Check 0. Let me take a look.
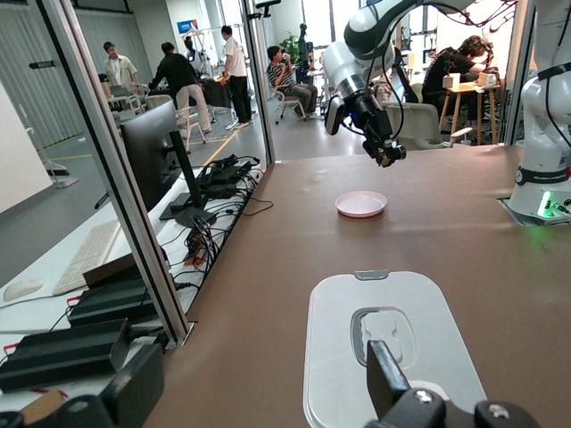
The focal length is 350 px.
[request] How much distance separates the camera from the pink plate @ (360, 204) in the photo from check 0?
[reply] Approx. 123.4 centimeters
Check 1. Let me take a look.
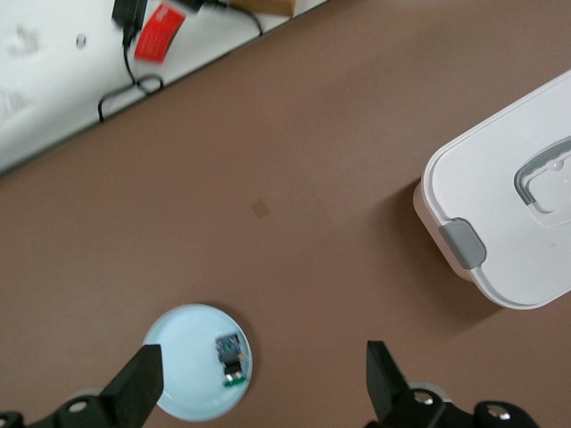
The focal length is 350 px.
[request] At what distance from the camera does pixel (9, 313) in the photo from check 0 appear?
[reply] Approx. 105.2 centimeters
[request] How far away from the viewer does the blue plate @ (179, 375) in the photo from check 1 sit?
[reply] Approx. 57.6 centimeters
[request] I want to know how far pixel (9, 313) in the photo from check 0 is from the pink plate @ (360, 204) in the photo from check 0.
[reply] Approx. 118.0 centimeters
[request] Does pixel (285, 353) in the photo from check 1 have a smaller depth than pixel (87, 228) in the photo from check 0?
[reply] Yes
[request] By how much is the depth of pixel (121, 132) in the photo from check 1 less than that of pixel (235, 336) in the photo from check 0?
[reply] 16.1 centimeters
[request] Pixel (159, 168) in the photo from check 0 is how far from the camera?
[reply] Approx. 123.6 centimeters
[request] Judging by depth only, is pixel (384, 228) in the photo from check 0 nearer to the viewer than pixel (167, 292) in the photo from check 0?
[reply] No
